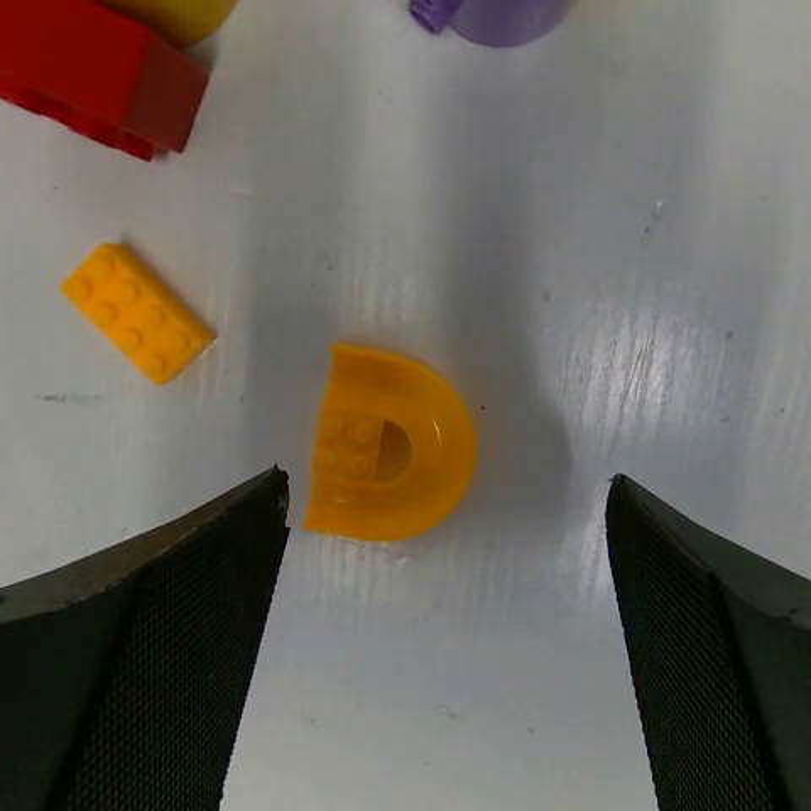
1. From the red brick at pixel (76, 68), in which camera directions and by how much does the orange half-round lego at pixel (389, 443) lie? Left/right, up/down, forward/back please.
Right: 5.4 cm / down: 7.3 cm / forward: 4.5 cm
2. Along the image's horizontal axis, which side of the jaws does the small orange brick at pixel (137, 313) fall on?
Left
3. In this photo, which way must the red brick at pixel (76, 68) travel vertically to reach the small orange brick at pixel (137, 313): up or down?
Down
